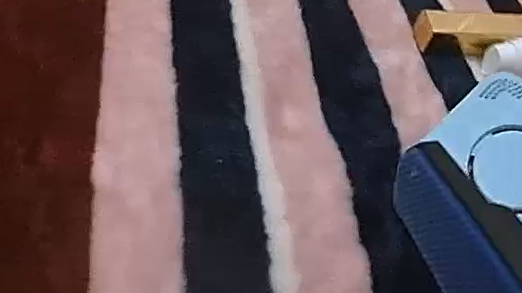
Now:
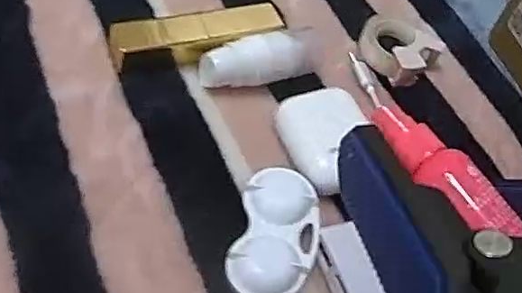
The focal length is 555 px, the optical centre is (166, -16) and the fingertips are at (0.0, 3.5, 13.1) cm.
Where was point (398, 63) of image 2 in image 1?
out of view
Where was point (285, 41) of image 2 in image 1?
out of view
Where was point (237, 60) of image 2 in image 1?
[517, 55]
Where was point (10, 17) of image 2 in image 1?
out of view
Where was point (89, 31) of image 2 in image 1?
[397, 13]
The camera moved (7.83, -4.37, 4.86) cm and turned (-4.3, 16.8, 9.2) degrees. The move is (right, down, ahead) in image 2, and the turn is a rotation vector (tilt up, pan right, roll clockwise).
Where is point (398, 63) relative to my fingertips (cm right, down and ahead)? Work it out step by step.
In image 1: out of view, so can't triangulate
Depth ≈ 27.8 cm
Right of the camera ≈ 12.5 cm
Down from the camera ≈ 4.3 cm
From the fingertips = (right, down, depth) - fingertips = (12.5, 4.3, 27.8) - (0.0, 3.5, 13.1) = (12.5, 0.8, 14.7) cm
Between the fingers? no
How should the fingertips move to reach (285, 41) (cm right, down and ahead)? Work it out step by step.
In image 1: out of view, so can't triangulate
Depth ≈ 27.0 cm
Right of the camera = (x - centre x) · depth / focal length = (285 - 166) · 27.0 / 555 = 5.8 cm
Down from the camera = (y - centre y) · depth / focal length = (41 - (-16)) · 27.0 / 555 = 2.8 cm
From the fingertips = (right, down, depth) - fingertips = (5.8, 2.8, 27.0) - (0.0, 3.5, 13.1) = (5.8, -0.7, 13.9) cm
Between the fingers? no
